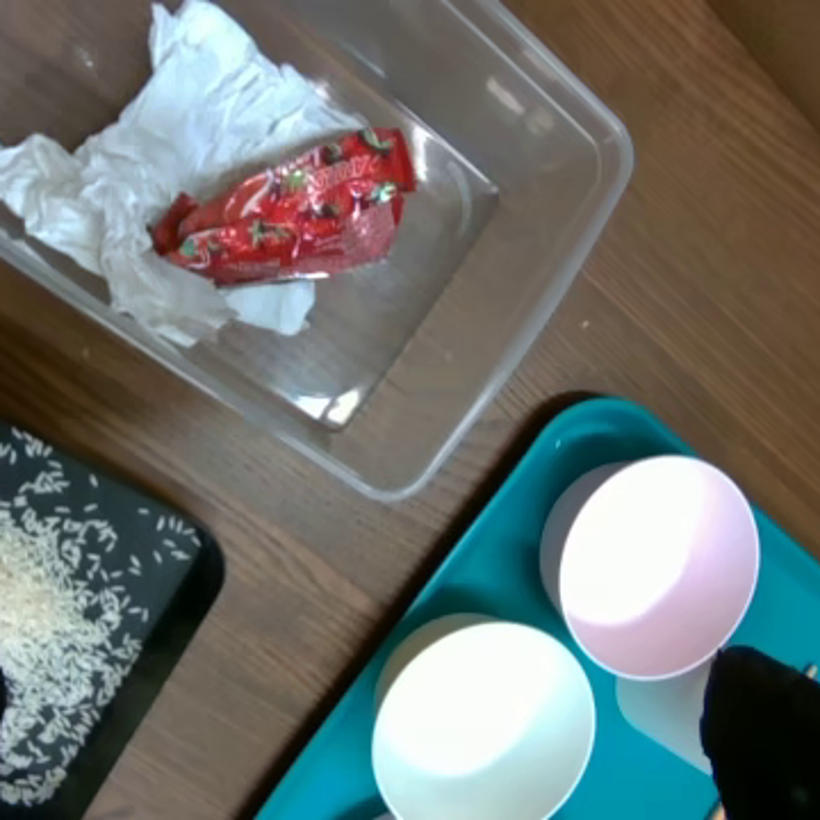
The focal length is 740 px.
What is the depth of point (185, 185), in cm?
33.4
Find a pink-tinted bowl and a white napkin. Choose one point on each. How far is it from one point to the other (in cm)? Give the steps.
Pink-tinted bowl: at (659, 556), depth ≈ 42.8 cm
White napkin: at (228, 110), depth ≈ 33.0 cm
Difference in the image plane ≈ 31.9 cm
Depth difference = 42.8 - 33.0 = 9.8 cm
Distance = sqrt(difference in the image plane^2 + depth difference^2) = sqrt(31.9^2 + 9.8^2) = 33.4 cm
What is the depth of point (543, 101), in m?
0.306
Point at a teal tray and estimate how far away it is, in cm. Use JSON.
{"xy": [812, 625], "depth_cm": 47.0}
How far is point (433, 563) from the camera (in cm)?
40.9
